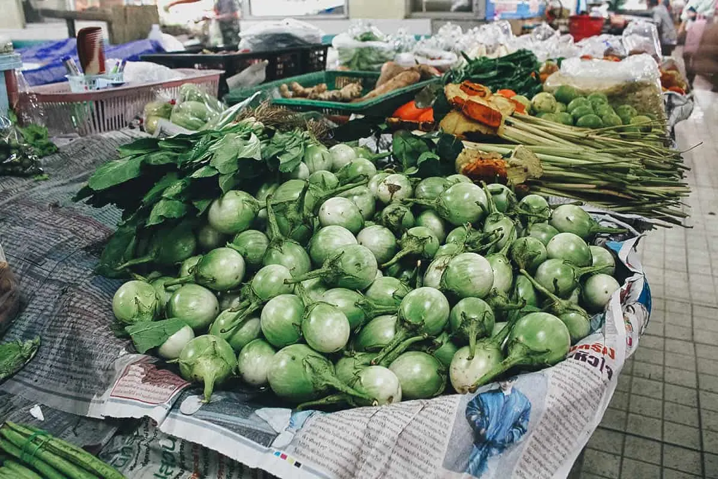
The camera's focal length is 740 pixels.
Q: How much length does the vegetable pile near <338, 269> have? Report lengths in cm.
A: 60
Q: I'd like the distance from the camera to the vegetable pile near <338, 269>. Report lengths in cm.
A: 86
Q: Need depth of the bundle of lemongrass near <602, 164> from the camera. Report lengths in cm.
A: 114
